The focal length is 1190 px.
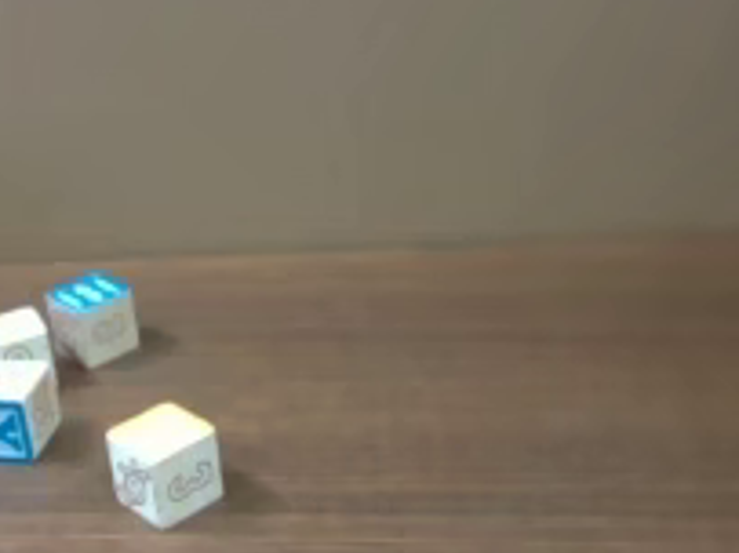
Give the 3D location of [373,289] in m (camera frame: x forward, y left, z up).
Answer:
(0.583, -0.001, -0.006)

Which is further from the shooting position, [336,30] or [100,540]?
[336,30]

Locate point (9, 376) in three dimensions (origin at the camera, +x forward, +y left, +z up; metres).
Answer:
(0.455, 0.142, -0.039)

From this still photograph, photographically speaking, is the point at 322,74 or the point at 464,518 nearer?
the point at 464,518

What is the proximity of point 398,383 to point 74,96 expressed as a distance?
238mm

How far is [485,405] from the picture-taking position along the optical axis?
481 mm

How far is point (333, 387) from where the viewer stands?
19.63 inches

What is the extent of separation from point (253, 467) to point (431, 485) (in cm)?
6.8

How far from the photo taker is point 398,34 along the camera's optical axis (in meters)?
0.585

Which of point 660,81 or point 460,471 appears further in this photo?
point 660,81

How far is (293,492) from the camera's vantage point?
43.1 cm

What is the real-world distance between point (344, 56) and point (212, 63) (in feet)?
0.218

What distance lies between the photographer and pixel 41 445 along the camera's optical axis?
18.11 inches

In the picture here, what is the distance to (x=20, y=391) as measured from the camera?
17.67 inches

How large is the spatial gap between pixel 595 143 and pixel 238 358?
0.217 metres

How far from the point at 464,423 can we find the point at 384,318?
0.099 meters

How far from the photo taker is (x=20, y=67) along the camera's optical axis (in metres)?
0.595

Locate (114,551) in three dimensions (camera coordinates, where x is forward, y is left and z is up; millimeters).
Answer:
(404, 89, -95)

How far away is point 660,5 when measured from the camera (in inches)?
22.70

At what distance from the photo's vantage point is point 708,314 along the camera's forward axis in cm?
54.1

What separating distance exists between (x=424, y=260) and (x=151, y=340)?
0.493ft

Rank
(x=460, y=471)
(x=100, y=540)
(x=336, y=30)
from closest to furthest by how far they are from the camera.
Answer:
(x=100, y=540) → (x=460, y=471) → (x=336, y=30)

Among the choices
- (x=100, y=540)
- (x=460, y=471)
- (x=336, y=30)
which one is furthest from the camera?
(x=336, y=30)
